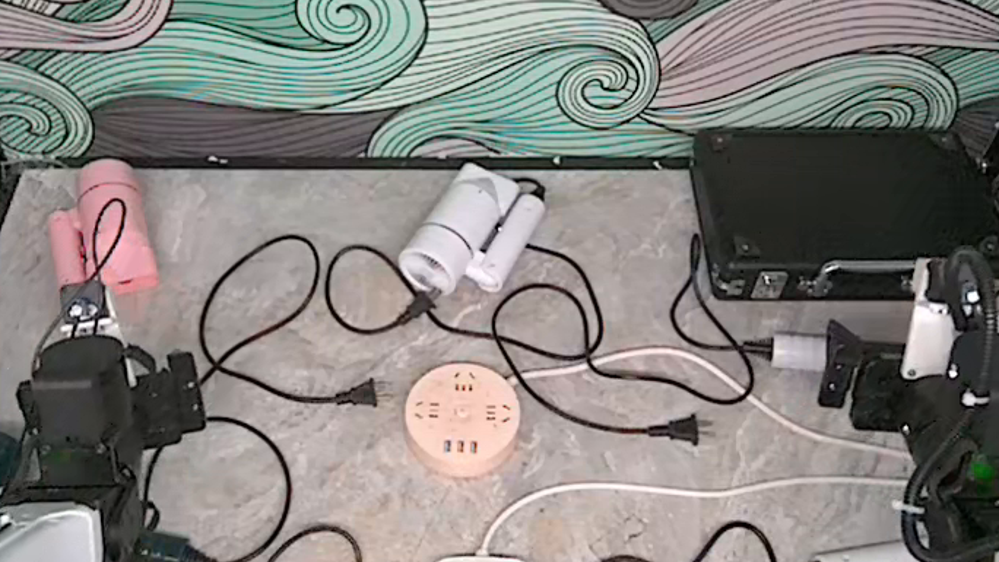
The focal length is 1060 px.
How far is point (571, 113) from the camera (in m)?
1.23
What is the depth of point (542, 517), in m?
0.95
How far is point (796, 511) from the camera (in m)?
0.96
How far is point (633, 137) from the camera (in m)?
1.24
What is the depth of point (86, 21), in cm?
113.7
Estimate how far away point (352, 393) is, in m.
1.02
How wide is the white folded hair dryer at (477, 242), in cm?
12.2
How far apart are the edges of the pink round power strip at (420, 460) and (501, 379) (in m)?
0.11
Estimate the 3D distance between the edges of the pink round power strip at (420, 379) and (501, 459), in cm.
10.7
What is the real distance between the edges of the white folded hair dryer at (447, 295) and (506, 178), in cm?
15.7
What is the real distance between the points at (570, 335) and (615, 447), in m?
0.14
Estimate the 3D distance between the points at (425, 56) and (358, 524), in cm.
51.3
